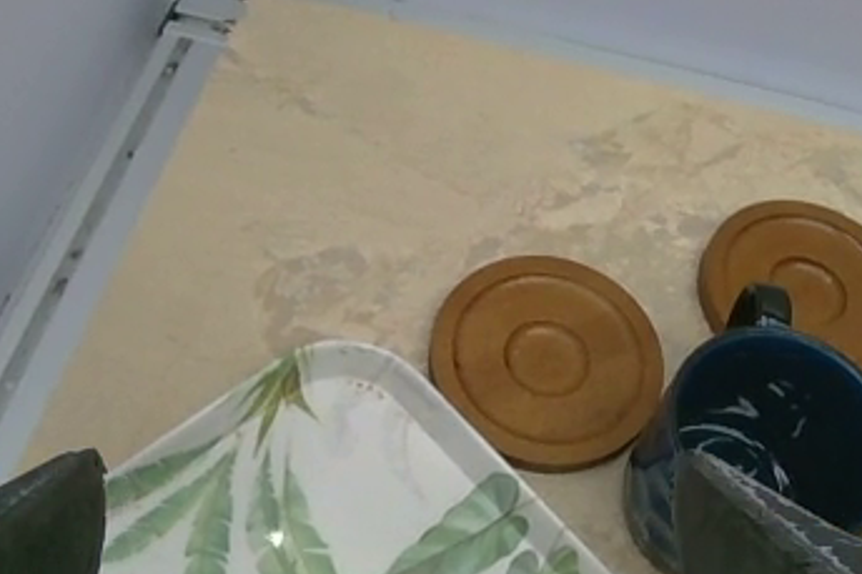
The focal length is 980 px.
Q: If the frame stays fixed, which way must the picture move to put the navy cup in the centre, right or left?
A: Left
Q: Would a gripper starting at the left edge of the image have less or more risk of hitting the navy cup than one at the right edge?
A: Less
